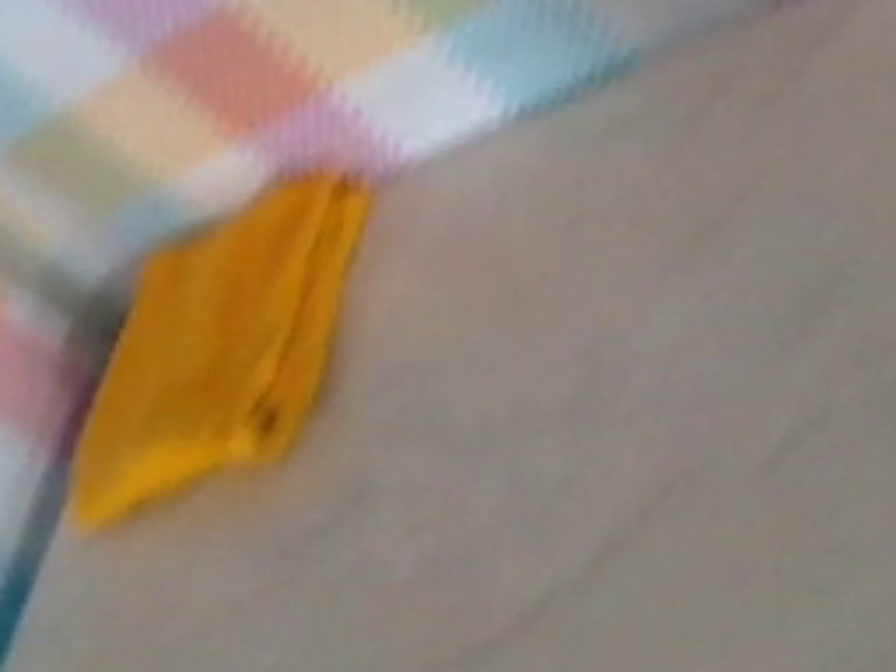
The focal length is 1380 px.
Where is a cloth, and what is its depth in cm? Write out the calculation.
Position in the image: (215, 372)
Opposite edges: (168, 496), (284, 185)
Size in the image = sqrt((284 - 168)^2 + (496 - 185)^2) = 332 px
True size: about 21.8 cm
Depth = focal length * true size / size in the image = 1380 * 21.8 / 332 = 90.6 cm
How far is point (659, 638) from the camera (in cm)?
52.9
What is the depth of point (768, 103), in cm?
66.6
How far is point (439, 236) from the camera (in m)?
0.807
